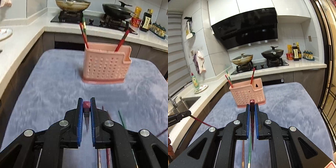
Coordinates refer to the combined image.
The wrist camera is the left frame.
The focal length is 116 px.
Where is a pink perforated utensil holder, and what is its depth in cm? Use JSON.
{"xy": [105, 66], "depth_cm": 41.5}
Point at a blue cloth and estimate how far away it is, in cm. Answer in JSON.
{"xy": [52, 91], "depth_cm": 39.9}
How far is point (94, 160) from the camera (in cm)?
23.1
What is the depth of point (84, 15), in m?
1.166
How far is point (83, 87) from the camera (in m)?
0.438
